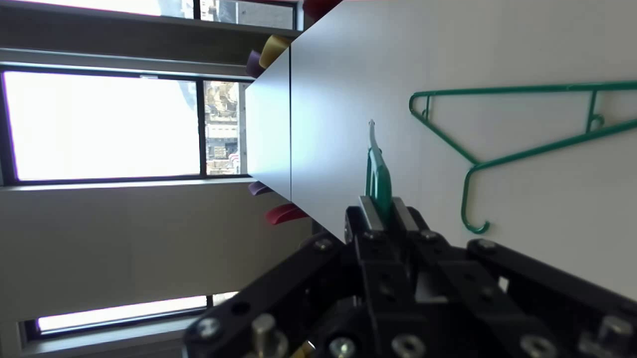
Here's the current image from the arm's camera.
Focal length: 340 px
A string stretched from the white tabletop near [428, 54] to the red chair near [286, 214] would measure 4.5 feet.
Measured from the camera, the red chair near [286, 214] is 6.2 feet away.
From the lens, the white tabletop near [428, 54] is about 2.2 feet away.
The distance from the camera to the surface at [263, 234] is 11.8 feet.
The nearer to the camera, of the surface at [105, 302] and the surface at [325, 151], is the surface at [325, 151].
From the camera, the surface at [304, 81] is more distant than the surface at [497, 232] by 2.9 feet.
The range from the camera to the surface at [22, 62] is 9.3 feet.
